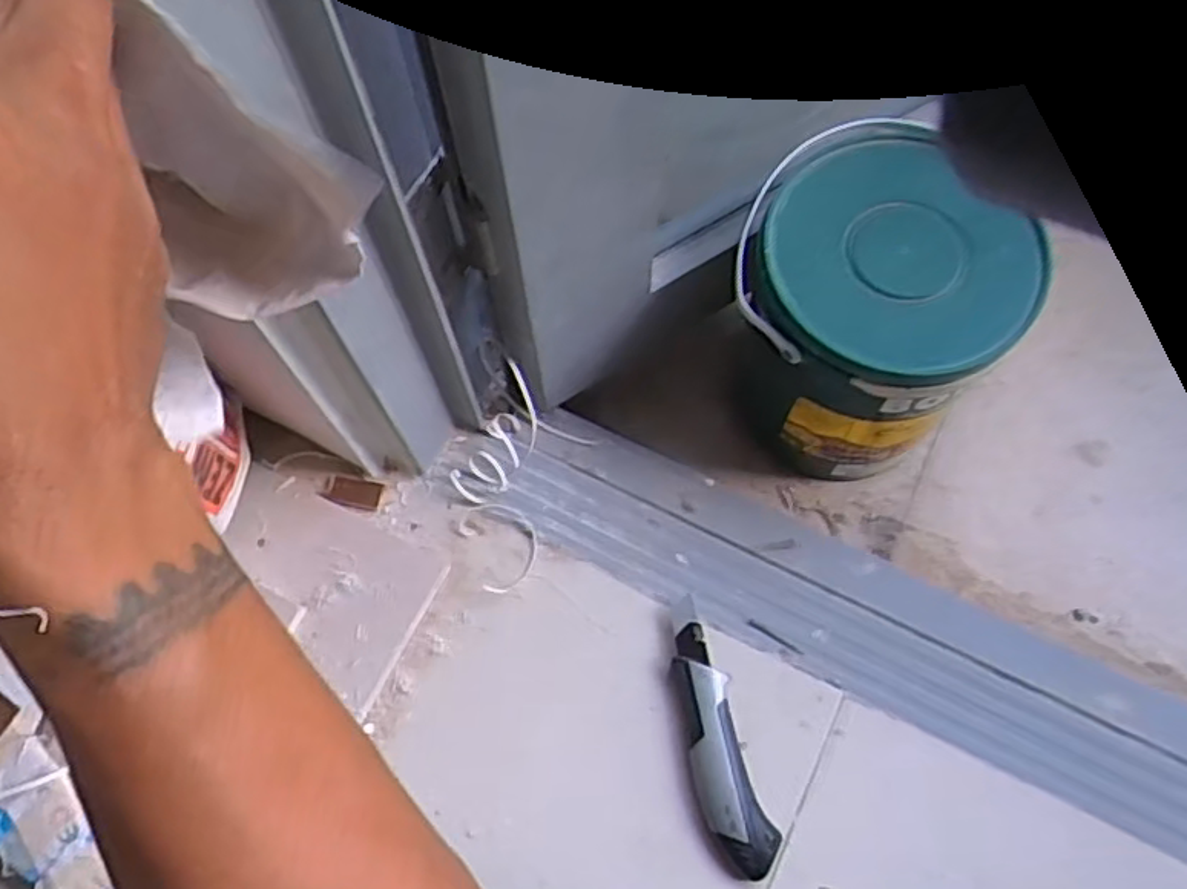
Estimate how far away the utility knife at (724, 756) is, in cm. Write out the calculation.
Edges: (672, 608), (764, 879)
Real size across the line of sight ~ 18.1 cm
Apparent size = sqrt((764 - 672)**2 + (879 - 608)**2) = 286 px
Focal length ~ 880 px
Distance = focal length * real size / apparent size = 880 * 18.1 / 286 = 55.7 cm
